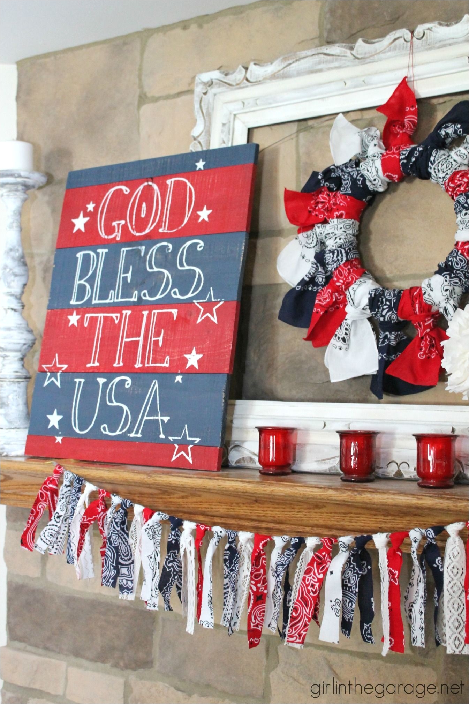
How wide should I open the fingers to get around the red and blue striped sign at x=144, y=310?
0.29m

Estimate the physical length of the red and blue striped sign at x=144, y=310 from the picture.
0.48m

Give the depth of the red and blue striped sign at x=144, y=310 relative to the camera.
1.61m

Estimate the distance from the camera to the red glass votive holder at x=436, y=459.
1.35m

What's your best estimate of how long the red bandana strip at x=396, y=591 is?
0.15m

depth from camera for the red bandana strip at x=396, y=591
1.33m

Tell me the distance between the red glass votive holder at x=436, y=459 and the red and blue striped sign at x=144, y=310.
0.52m

